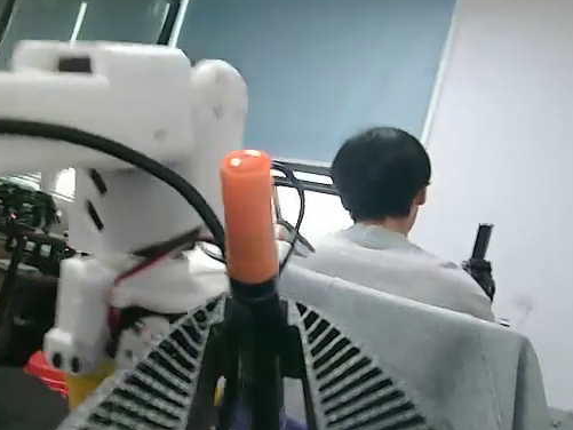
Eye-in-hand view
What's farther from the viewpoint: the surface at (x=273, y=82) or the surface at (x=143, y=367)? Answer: the surface at (x=273, y=82)
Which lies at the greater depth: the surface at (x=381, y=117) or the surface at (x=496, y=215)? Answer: the surface at (x=381, y=117)
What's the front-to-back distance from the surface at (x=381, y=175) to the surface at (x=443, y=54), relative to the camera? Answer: 146 centimetres
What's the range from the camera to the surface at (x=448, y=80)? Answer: 226 centimetres
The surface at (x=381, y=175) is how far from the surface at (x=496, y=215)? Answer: 134 centimetres
